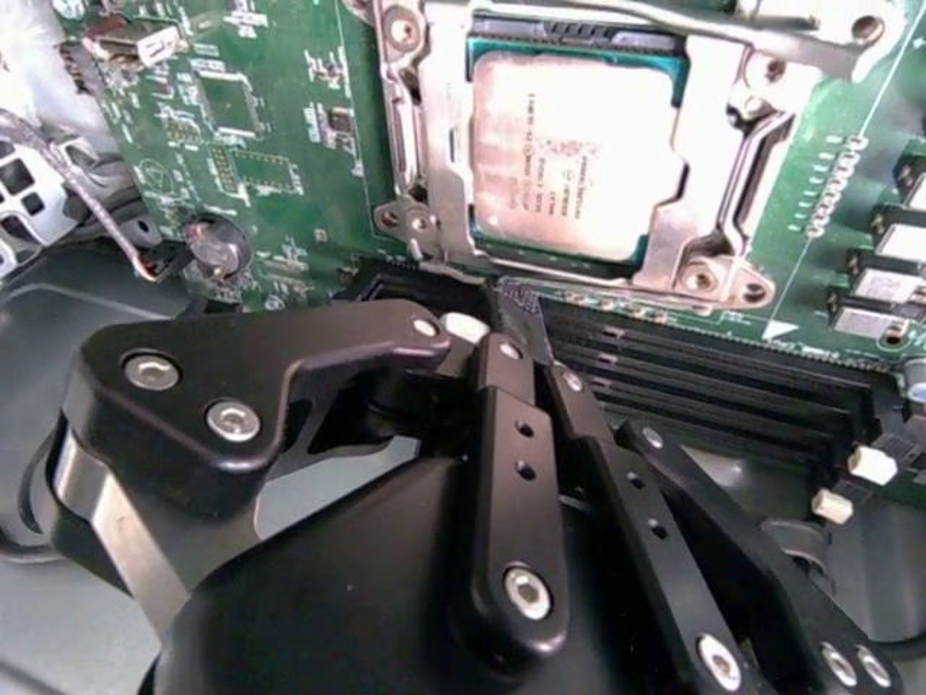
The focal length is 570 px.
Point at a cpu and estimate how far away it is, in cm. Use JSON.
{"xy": [579, 161], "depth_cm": 11.9}
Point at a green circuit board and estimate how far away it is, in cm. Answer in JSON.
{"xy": [262, 161], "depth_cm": 16.3}
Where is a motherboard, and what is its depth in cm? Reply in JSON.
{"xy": [277, 131], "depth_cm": 15.3}
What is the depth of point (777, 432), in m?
0.156
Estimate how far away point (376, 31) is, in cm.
11.8
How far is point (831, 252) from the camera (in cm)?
12.1
